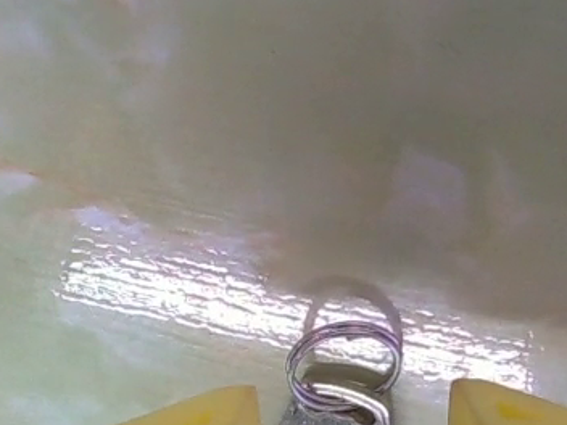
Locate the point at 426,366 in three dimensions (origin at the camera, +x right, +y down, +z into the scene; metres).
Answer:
(0.026, 0.028, 0.115)

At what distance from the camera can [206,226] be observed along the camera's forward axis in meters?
0.116

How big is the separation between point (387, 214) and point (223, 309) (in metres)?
0.037

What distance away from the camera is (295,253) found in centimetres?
11.4

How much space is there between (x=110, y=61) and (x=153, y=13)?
0.039 ft

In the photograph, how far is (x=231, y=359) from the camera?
4.92 inches

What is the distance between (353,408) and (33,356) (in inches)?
2.64

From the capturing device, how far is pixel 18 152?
0.121 metres

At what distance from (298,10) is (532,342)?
7.0 centimetres

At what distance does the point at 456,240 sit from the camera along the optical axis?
105mm

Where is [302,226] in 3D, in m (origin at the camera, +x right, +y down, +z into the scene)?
(0.003, 0.002, 0.112)

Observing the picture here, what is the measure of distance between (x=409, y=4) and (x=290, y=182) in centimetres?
3.6

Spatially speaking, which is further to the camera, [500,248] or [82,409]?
[82,409]

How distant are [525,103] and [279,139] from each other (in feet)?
0.134

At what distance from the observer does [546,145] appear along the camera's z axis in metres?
0.096

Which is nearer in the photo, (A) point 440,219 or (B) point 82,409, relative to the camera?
(A) point 440,219

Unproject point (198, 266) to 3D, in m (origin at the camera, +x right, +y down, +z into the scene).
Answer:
(-0.015, 0.010, 0.119)

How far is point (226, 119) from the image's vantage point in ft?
0.355

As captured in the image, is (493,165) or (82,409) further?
(82,409)

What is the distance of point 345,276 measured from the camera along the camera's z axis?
0.113 meters

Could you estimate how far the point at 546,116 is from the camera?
0.095 metres
